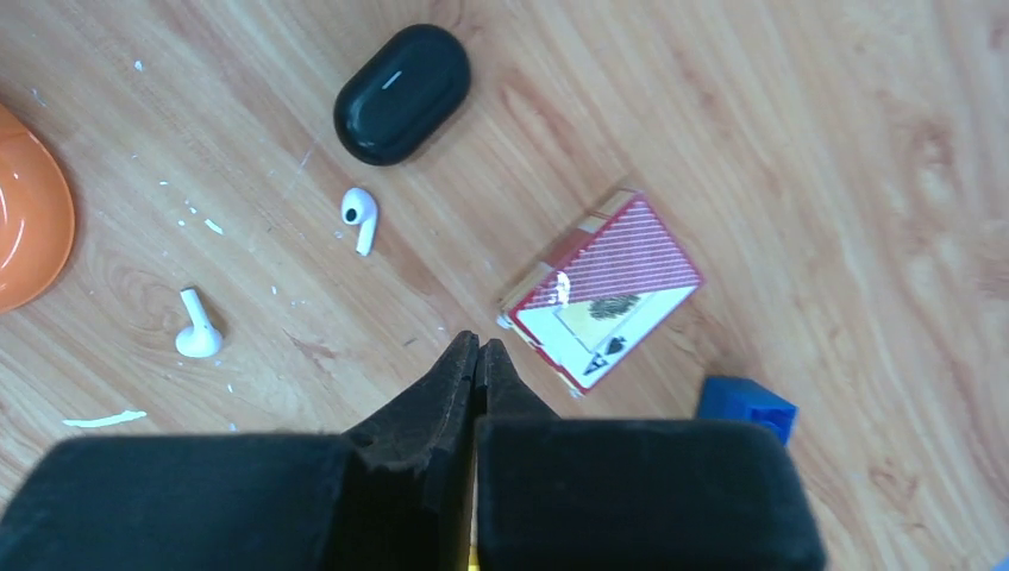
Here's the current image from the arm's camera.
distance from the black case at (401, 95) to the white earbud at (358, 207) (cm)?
5.5 centimeters.
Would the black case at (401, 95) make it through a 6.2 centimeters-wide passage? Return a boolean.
True
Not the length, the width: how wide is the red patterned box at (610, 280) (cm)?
8.9 centimeters.
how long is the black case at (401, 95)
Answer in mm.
66 millimeters.
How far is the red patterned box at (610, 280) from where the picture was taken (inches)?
10.1 inches.
